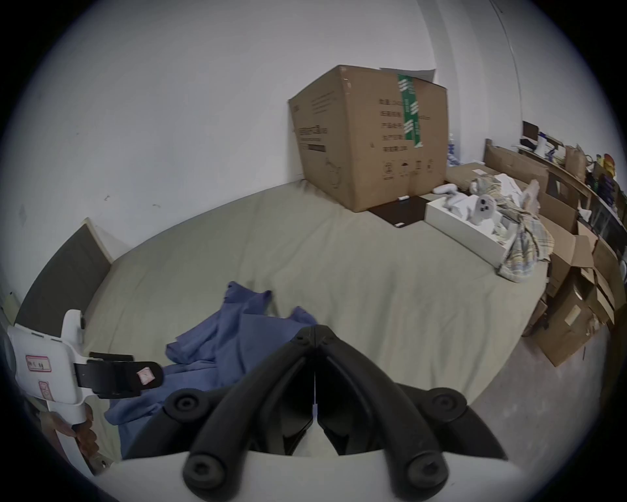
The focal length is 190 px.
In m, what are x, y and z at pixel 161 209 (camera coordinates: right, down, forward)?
(-0.904, -0.248, 0.841)

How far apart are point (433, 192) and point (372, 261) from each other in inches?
22.23

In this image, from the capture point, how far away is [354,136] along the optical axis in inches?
18.99

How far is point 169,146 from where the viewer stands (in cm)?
69.4

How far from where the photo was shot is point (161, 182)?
2.528ft

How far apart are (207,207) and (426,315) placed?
1139 mm

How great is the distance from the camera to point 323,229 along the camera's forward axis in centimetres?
57.0

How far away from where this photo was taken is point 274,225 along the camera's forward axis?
0.64 meters

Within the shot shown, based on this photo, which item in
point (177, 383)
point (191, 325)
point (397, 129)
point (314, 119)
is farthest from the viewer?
point (314, 119)

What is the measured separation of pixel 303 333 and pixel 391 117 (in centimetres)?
66.8

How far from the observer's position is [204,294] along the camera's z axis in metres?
0.42

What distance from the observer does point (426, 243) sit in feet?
1.44

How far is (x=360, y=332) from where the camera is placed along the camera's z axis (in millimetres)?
290

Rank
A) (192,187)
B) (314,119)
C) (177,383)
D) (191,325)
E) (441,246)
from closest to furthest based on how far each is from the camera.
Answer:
1. (177,383)
2. (191,325)
3. (441,246)
4. (314,119)
5. (192,187)

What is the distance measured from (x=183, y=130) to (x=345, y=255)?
1.03 metres

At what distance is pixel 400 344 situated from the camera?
0.839 ft

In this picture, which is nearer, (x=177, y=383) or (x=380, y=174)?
(x=177, y=383)

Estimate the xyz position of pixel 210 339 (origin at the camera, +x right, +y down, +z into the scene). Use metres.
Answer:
(-0.196, 0.166, 0.293)

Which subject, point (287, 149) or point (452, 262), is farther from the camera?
point (287, 149)

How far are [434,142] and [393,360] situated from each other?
31.03 inches

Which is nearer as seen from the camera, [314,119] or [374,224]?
[374,224]

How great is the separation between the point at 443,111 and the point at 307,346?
36.54 inches

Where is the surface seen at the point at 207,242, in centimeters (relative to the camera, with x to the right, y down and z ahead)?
(-40.3, -3.3, 63.6)
